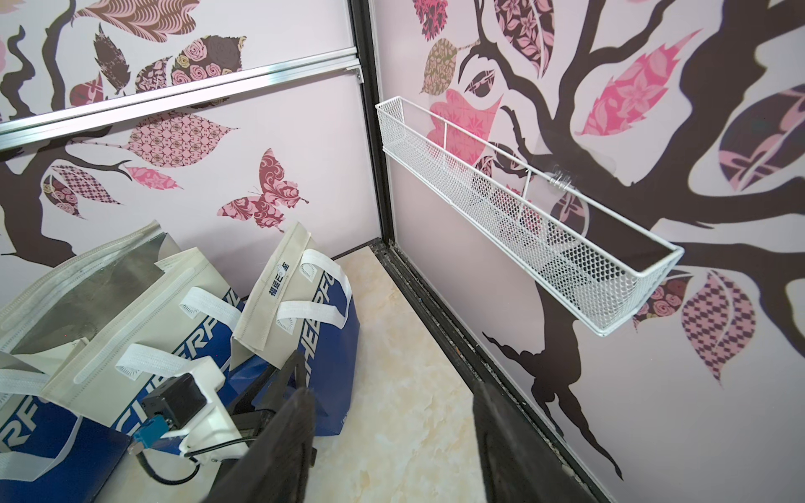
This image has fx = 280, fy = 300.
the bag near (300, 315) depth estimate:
0.381 meters
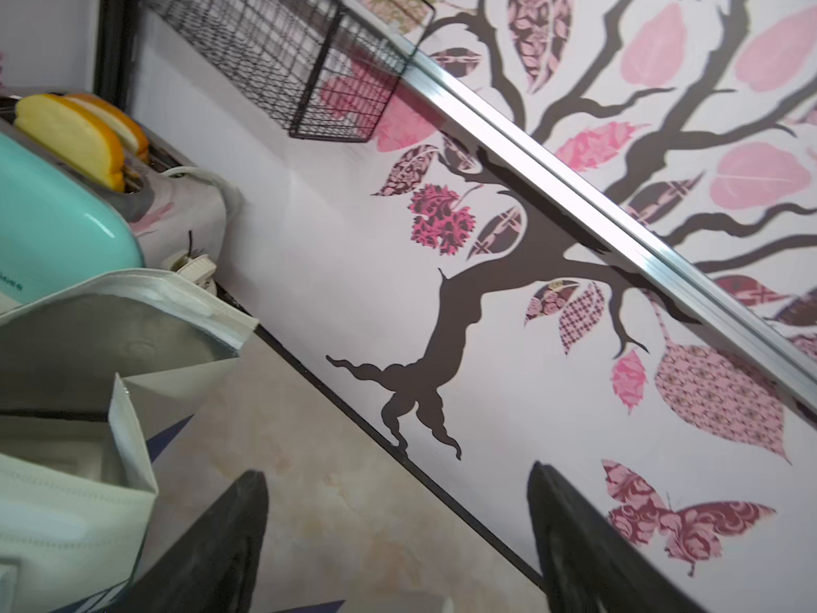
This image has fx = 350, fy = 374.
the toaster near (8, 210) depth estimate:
0.322 meters
